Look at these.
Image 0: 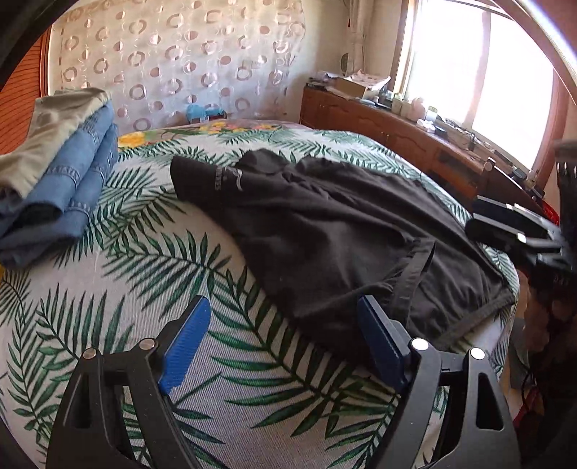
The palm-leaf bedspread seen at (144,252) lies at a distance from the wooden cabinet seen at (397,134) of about 154.3 cm.
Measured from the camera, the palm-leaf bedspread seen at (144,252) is 15.2 cm away.
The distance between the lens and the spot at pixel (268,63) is 151.6 cm.
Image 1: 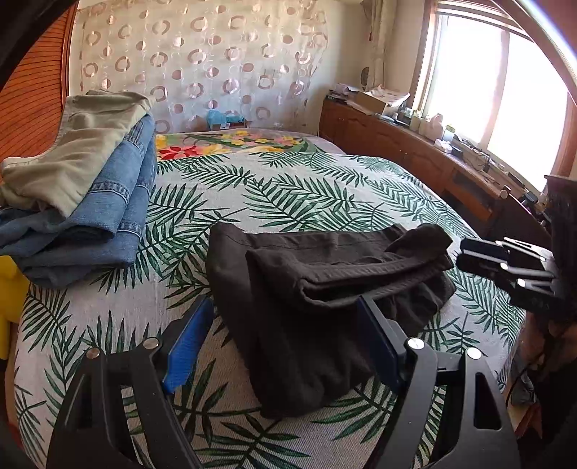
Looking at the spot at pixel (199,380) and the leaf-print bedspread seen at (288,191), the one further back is the leaf-print bedspread seen at (288,191).
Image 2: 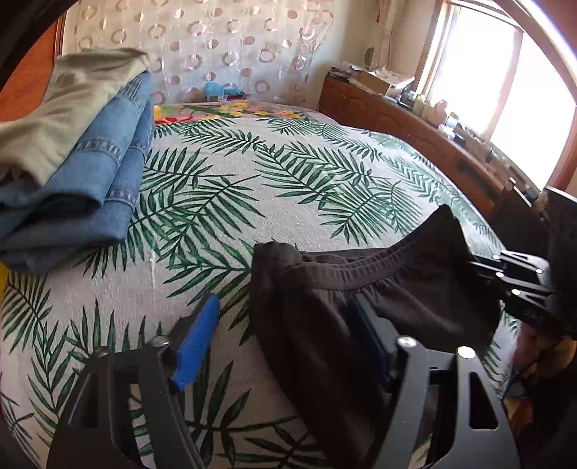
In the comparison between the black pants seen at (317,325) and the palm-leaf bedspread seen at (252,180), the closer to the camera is the black pants.
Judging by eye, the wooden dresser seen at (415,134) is 117.3 cm from the camera.
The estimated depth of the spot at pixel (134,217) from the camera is 15.0 cm.
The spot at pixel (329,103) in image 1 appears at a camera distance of 184.3 cm.
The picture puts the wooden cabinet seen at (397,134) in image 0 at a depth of 120.6 cm.
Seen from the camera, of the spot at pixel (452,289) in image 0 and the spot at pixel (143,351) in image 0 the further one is the spot at pixel (452,289) in image 0.
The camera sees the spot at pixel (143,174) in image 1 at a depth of 21.0 cm.
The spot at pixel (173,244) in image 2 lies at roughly 14.4 cm from the camera.
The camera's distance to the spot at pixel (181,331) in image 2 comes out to 7.8 cm.
